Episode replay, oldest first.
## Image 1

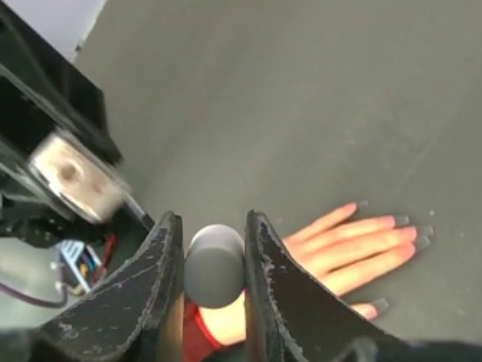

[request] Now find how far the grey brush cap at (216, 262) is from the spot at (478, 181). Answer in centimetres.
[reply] 33.9 cm
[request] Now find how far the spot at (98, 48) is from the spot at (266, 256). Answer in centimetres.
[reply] 70.6 cm
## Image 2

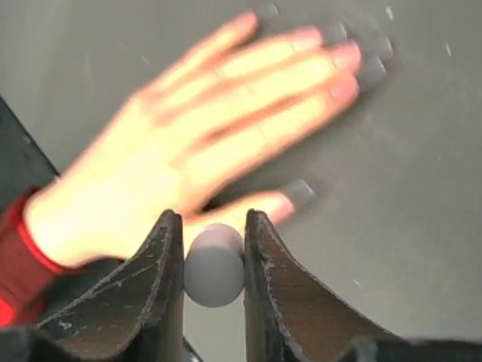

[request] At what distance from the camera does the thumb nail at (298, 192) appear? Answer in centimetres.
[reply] 24.4 cm
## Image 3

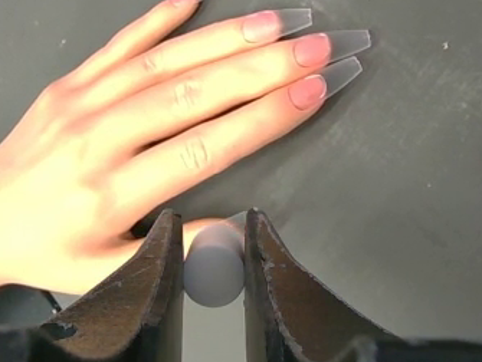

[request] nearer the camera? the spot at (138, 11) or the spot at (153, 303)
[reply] the spot at (153, 303)
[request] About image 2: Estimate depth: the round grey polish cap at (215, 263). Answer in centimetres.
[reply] 13.2 cm
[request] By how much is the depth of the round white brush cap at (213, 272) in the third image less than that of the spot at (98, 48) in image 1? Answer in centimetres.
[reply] 62.2 cm
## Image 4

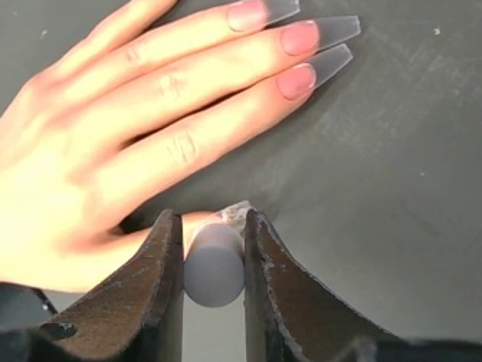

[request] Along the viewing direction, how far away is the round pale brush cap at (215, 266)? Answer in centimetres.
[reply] 13.6 cm
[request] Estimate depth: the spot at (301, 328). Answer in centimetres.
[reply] 7.8 cm
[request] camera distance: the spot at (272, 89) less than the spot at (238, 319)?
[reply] yep
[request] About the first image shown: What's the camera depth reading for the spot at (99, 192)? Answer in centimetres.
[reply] 21.5 cm
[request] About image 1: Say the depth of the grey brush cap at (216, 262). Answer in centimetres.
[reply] 13.6 cm
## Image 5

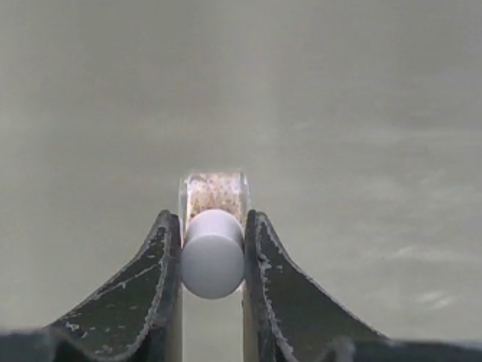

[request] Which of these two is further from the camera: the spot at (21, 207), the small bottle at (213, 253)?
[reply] the spot at (21, 207)
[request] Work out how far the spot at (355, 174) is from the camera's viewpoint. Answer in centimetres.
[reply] 31.4 cm
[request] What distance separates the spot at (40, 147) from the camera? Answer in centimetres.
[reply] 32.8 cm
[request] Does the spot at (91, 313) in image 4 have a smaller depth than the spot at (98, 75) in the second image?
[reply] yep
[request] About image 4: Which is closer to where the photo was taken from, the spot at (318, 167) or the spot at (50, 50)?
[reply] the spot at (318, 167)
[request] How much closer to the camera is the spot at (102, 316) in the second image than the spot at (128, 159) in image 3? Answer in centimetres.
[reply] 11.4 cm
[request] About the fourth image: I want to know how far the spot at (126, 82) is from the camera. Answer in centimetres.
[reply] 19.2 cm
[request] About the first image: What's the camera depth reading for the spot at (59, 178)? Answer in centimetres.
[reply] 20.9 cm
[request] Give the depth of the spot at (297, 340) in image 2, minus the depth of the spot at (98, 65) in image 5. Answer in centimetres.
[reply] -24.5 cm
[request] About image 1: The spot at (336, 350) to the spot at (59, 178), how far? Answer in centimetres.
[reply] 16.2 cm
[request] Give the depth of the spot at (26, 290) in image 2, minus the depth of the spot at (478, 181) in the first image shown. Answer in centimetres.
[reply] -10.0 cm
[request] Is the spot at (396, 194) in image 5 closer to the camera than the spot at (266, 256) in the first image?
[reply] nope
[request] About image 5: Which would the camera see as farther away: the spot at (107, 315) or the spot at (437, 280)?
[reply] the spot at (437, 280)
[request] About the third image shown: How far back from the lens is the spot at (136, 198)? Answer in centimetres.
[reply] 19.4 cm
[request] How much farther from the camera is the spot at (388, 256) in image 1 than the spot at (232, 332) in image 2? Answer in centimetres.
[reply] 15.8 cm
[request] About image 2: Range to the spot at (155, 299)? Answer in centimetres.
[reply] 9.0 cm
